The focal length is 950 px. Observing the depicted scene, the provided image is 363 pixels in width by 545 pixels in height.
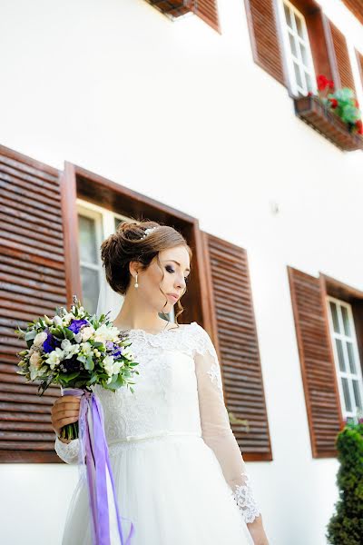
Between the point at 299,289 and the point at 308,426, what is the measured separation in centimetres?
108

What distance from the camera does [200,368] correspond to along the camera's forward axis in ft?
10.6

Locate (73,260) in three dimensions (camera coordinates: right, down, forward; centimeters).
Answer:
(-54, -6, 474)

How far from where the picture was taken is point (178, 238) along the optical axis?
3.34 metres

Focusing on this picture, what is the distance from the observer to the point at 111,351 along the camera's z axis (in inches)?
113

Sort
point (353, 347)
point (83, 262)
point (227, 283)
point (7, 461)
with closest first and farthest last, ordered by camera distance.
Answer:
point (7, 461) → point (83, 262) → point (227, 283) → point (353, 347)

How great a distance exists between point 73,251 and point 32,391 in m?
0.84

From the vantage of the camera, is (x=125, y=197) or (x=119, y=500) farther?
(x=125, y=197)

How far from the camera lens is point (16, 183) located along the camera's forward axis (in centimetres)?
449

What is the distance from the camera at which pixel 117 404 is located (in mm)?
3125

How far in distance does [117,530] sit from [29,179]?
7.23 ft

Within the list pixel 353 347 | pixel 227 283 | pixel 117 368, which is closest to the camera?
pixel 117 368

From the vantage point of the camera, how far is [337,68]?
9.36m

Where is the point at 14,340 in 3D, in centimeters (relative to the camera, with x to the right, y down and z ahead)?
(-74, 30, 421)

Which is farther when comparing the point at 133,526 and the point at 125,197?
the point at 125,197

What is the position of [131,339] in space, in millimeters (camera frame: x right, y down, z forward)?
(-172, 227, 3232)

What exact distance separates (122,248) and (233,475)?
891mm

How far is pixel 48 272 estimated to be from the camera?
455 cm

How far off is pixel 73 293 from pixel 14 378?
68 cm

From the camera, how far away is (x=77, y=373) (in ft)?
9.39

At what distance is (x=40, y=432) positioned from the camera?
4.22 m

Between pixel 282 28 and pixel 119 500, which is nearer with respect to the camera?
pixel 119 500

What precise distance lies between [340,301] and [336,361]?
77cm
